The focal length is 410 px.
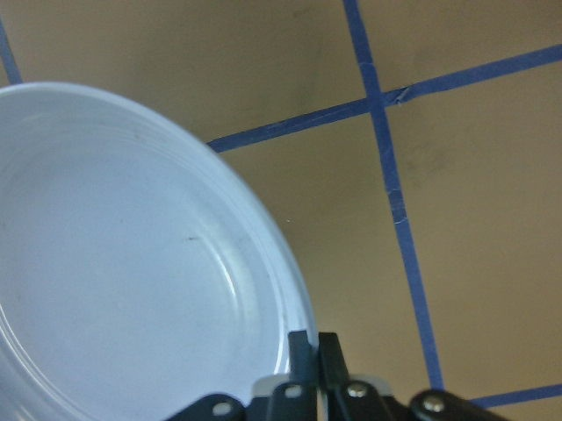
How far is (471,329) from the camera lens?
0.300 metres

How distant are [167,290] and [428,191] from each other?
7.31 inches

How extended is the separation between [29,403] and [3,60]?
0.236m

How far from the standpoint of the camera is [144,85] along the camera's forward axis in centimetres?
28.7

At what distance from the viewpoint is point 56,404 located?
20.8cm

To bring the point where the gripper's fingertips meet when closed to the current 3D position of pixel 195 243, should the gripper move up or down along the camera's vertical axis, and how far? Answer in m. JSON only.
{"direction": "up", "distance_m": 0.042}

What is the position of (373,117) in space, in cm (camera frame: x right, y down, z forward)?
(6.1, -6.3, 27.6)

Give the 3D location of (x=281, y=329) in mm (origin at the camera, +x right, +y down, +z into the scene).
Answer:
(-1, 50, 173)

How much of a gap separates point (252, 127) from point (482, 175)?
161 mm

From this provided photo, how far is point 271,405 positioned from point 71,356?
156 millimetres

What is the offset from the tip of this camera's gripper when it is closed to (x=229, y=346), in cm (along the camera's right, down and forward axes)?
(-3.6, 0.5, 2.8)

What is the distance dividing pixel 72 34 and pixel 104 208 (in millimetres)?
166

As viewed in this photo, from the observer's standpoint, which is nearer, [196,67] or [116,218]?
[116,218]

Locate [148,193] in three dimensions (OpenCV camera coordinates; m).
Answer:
(-0.062, -0.008, 0.189)

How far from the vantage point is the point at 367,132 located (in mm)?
279

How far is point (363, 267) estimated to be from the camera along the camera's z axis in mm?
299

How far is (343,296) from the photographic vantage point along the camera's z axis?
1.000ft

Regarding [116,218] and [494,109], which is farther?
[494,109]

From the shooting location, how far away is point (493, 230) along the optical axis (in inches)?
11.16

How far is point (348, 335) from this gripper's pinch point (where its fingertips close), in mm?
160

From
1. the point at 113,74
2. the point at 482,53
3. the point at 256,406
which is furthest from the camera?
the point at 113,74

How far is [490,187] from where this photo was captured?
0.278 metres

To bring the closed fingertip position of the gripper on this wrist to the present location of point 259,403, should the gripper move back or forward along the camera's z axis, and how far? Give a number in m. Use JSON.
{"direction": "back", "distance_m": 0.045}

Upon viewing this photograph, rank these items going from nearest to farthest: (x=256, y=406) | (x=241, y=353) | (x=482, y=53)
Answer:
(x=256, y=406), (x=241, y=353), (x=482, y=53)

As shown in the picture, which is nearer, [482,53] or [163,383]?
[163,383]

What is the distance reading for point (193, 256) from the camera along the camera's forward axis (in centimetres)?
19.1

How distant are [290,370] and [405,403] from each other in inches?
9.09
